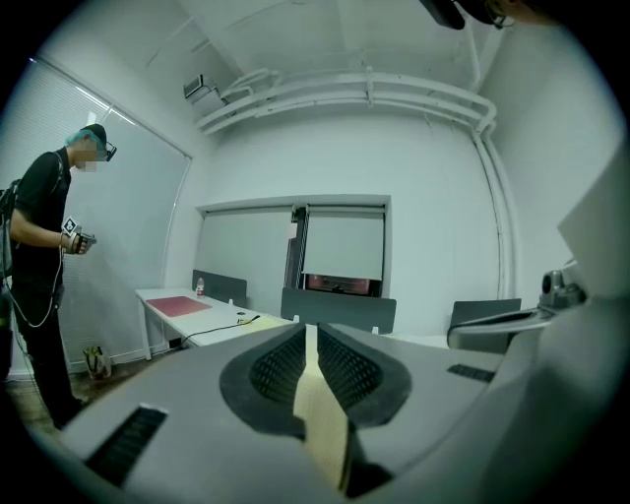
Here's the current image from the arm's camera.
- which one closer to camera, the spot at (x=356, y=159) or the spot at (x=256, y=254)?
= spot at (x=356, y=159)
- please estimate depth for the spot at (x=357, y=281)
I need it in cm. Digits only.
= 127
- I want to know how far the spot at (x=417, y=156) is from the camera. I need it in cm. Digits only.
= 105
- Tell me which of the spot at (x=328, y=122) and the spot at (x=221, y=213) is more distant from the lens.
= spot at (x=221, y=213)
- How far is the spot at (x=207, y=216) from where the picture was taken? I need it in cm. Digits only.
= 164
